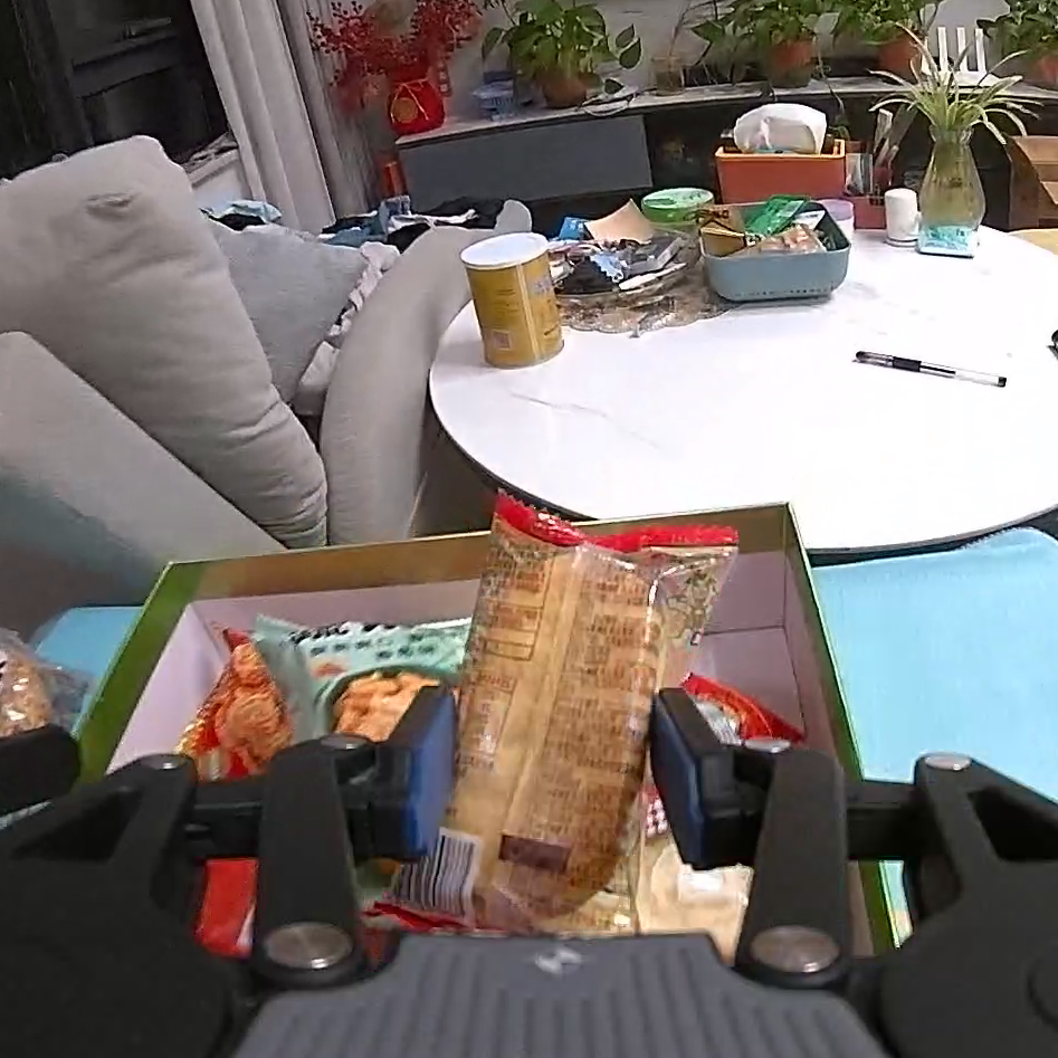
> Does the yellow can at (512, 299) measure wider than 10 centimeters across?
nope
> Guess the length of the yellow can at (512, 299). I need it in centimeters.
about 13.5 centimeters
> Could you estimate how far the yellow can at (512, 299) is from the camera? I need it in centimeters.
about 78.5 centimeters
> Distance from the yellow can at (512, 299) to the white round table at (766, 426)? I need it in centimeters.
about 28.0 centimeters
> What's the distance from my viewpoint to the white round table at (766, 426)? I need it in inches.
about 26.1 inches
